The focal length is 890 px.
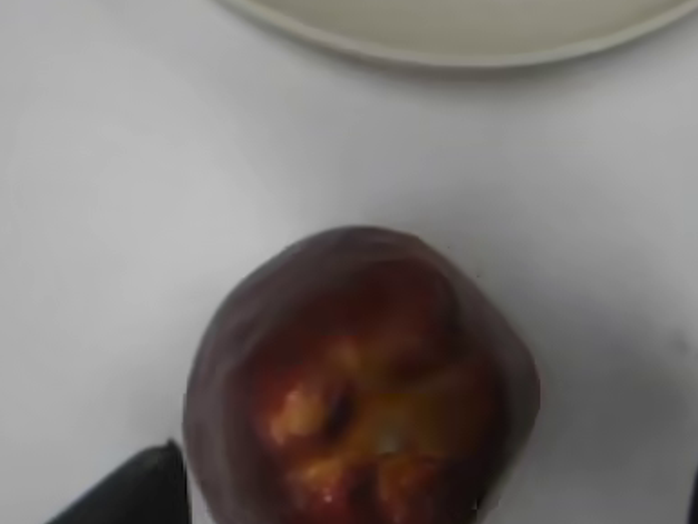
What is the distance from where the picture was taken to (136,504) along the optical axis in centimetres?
10.1

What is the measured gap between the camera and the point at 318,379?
13.4cm

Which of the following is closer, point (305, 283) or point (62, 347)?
point (305, 283)

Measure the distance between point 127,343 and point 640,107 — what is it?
0.436ft

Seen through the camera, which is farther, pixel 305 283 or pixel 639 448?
pixel 639 448

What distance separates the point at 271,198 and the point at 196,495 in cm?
7.2

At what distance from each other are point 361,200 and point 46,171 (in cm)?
7.1

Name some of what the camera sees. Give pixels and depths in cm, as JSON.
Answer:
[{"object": "apple", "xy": [361, 401], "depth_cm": 13.3}]

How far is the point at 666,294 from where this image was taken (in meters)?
0.21

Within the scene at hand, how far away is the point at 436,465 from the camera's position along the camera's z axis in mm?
133

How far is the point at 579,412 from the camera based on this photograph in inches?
8.40

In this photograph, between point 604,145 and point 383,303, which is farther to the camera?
point 604,145

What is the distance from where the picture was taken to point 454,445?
135 mm

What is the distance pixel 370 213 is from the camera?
0.689ft

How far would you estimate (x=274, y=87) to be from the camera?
209 mm

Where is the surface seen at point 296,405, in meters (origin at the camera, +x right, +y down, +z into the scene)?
(-0.008, 0.021, 0.133)

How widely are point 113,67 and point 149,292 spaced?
5.2 centimetres

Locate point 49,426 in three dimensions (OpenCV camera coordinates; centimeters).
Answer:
(-6.8, 3.8, 21.1)
